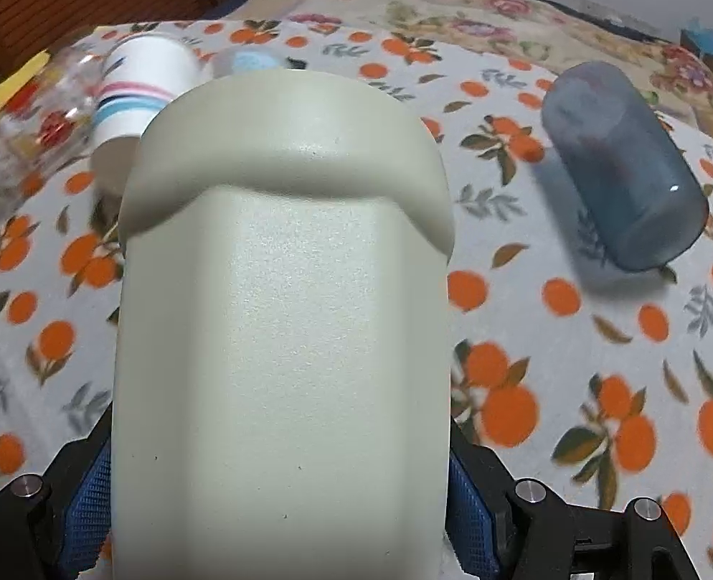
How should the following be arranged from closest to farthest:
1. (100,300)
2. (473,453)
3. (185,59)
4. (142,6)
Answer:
(473,453) → (100,300) → (185,59) → (142,6)

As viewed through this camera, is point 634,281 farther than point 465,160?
No

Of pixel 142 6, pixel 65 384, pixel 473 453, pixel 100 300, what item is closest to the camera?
pixel 473 453

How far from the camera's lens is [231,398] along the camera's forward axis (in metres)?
0.07

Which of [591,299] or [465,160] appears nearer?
[591,299]

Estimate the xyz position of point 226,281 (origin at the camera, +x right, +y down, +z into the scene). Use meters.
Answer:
(-0.021, -0.001, 0.071)

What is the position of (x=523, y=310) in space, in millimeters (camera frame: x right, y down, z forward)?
(76, 9, 191)

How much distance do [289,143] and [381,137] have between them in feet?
0.07

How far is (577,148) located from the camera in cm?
20.0

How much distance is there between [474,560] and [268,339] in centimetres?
6.0

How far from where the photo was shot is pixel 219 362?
6.7cm

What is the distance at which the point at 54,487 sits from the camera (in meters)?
0.07

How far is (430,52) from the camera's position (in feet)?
1.03

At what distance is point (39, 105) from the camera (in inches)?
8.13

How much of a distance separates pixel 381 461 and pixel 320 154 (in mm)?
54

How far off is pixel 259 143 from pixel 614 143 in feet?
0.58

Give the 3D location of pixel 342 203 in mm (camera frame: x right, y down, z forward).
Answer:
(-2, -16, 79)

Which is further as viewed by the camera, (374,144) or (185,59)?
(185,59)

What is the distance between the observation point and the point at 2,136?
195mm

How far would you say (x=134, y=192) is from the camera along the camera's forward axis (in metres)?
0.08

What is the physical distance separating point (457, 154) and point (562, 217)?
70 mm

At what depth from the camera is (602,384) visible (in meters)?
0.17

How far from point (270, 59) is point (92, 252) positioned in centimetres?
14.4
